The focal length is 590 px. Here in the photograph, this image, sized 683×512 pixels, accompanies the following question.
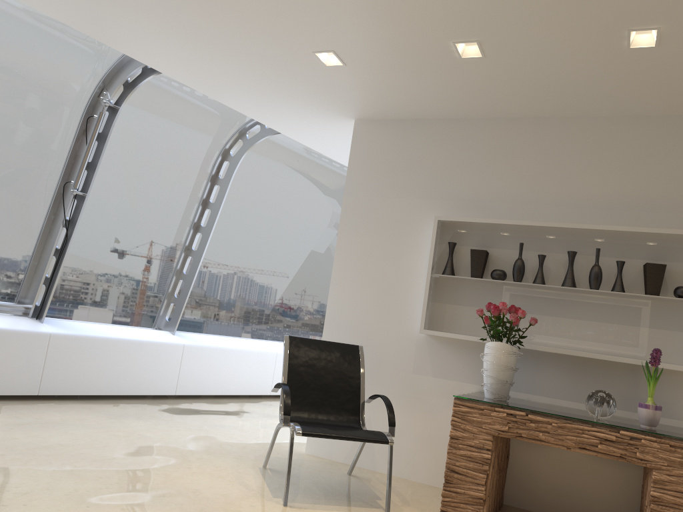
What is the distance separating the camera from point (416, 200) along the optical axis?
16.0ft

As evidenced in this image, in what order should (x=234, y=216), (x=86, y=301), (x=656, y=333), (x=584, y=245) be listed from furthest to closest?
(x=234, y=216) → (x=86, y=301) → (x=584, y=245) → (x=656, y=333)

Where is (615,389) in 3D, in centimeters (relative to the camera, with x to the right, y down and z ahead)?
(188, 92, 406)

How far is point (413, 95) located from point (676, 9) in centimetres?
193

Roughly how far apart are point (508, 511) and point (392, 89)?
10.3ft

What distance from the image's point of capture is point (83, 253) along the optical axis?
6.04 meters

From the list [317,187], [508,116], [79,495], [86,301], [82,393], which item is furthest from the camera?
[317,187]

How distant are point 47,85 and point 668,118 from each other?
5.09m

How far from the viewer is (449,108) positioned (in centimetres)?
468

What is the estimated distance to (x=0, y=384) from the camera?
5.16 metres

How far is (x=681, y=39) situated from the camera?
10.7 feet

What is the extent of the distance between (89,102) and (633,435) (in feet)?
17.0

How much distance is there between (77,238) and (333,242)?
3.85m

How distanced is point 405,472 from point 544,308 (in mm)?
1646

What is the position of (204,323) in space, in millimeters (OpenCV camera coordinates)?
(-1742, 861, 7519)

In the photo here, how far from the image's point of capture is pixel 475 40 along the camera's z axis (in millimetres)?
3586

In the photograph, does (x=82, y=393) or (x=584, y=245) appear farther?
(x=82, y=393)

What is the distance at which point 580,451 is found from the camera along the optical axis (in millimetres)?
3407

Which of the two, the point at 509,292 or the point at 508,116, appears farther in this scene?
the point at 508,116

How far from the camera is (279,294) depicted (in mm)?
8351

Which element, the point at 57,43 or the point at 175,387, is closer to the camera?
the point at 57,43

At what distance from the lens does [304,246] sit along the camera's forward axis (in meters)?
8.40

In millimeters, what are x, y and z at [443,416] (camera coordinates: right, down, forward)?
(779, 1221, 4503)
